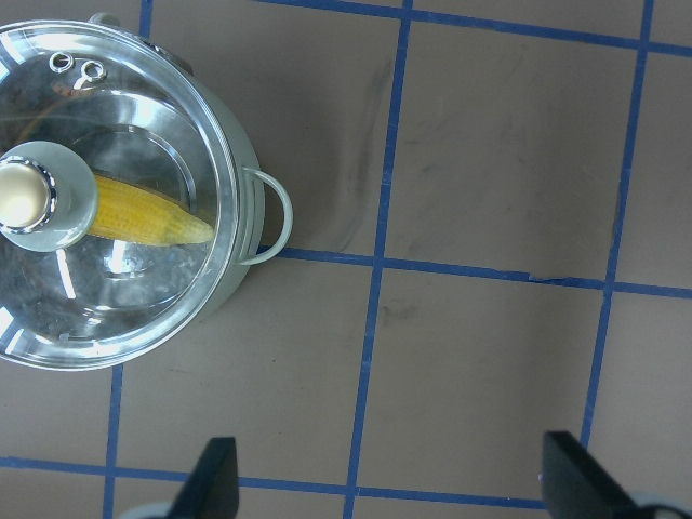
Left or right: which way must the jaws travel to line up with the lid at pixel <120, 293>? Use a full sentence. Compared with the jaws, the lid at pixel <120, 293> is off to the left.
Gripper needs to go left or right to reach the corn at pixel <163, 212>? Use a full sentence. Compared with the jaws, the corn at pixel <163, 212> is off to the left.
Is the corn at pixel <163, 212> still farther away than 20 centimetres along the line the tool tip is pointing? yes
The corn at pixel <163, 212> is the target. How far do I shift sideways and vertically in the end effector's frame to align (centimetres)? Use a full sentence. Aligning the claw with the corn at pixel <163, 212> in the gripper's frame takes 16.0 centimetres left and 7.3 centimetres up.
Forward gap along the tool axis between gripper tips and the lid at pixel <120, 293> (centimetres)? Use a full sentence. Moving straight along its axis, the tool tip reaches the level of the lid at pixel <120, 293> after 25.7 centimetres.
